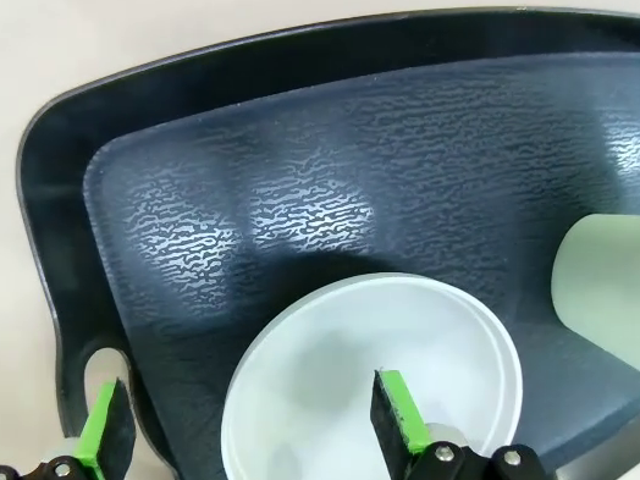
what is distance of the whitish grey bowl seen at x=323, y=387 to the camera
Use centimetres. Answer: 17.6
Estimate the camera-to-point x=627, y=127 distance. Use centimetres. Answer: 21.8
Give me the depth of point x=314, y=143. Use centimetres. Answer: 18.4
